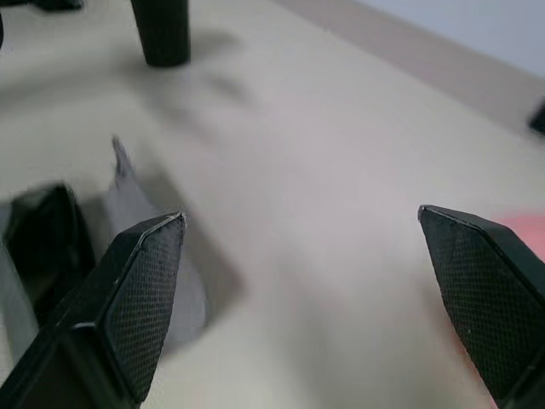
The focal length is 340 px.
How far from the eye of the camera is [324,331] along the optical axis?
0.209m

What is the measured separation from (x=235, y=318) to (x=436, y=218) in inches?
6.07

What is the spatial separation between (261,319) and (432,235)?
144mm

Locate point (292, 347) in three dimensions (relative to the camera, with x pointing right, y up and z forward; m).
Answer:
(0.014, -0.086, 0.202)

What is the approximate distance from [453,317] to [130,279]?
75 millimetres

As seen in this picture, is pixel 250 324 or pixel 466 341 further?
pixel 250 324

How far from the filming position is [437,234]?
0.091 m

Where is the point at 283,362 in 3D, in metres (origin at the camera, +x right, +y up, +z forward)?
(0.008, -0.092, 0.195)

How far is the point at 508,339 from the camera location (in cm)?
6.3

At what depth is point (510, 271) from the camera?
0.208 ft

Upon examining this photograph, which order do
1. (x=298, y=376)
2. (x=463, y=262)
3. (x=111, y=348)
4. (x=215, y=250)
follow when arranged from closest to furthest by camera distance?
(x=111, y=348) < (x=463, y=262) < (x=298, y=376) < (x=215, y=250)

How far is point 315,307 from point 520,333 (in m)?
0.166

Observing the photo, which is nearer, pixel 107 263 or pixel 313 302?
pixel 107 263

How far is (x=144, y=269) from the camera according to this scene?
2.78 inches

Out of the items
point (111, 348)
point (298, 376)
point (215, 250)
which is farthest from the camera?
point (215, 250)

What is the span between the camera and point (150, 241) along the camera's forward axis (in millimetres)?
76

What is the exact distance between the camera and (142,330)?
2.69 inches

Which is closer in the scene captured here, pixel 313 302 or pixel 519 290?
pixel 519 290

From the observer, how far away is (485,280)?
0.070 metres

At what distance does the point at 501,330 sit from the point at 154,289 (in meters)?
0.072

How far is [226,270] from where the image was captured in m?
0.238

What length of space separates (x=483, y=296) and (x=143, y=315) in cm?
7.1

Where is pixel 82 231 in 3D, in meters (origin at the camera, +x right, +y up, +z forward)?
(-0.135, -0.020, 0.240)
